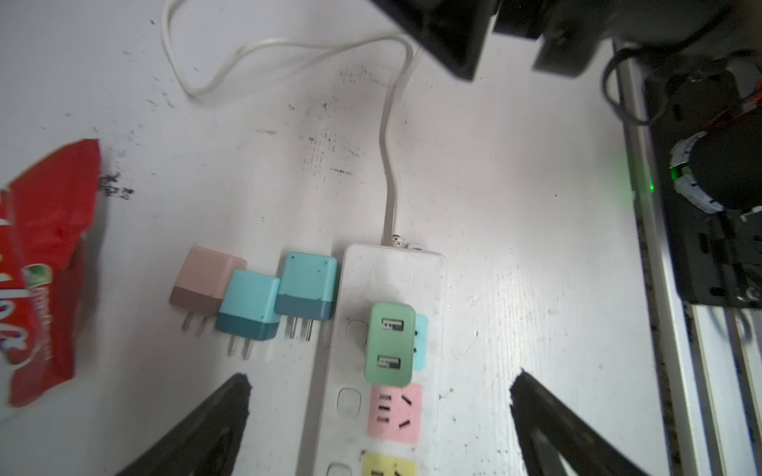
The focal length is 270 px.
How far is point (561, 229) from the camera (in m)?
0.23
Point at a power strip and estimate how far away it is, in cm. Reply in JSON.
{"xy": [385, 275], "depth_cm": 19.8}
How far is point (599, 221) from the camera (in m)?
0.23
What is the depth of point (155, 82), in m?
0.28
